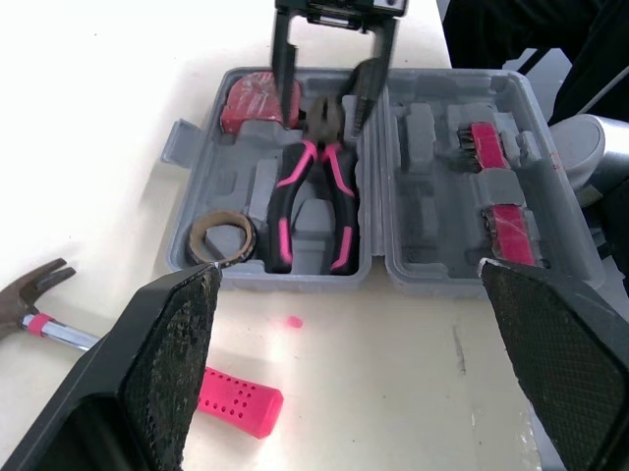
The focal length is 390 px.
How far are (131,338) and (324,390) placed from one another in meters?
0.154

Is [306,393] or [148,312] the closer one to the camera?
[148,312]

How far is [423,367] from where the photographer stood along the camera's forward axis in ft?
0.672

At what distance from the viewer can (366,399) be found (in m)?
0.197

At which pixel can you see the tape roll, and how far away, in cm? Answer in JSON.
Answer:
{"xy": [223, 238], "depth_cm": 23.9}

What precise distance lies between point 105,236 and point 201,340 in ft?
0.682

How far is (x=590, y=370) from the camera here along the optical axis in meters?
0.062

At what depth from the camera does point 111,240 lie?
25.7cm

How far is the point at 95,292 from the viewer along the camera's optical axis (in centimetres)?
23.5

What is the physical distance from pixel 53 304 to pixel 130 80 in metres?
0.228

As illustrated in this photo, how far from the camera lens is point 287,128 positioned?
28.8cm

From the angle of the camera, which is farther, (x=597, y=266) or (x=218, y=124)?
(x=218, y=124)

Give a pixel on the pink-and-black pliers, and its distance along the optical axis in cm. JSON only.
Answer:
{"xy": [341, 182], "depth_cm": 25.2}

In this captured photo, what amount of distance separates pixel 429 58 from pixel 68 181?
1.068ft

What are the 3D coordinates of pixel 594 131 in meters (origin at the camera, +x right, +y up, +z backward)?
(0.264, 0.101, -0.369)

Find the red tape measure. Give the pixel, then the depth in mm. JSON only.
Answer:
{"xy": [251, 101], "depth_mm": 296}

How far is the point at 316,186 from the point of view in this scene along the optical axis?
26.5cm

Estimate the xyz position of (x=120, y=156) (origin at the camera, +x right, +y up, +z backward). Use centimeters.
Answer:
(-15.5, 6.3, -30.3)

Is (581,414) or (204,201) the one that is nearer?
(581,414)

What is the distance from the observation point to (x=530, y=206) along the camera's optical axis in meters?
0.248
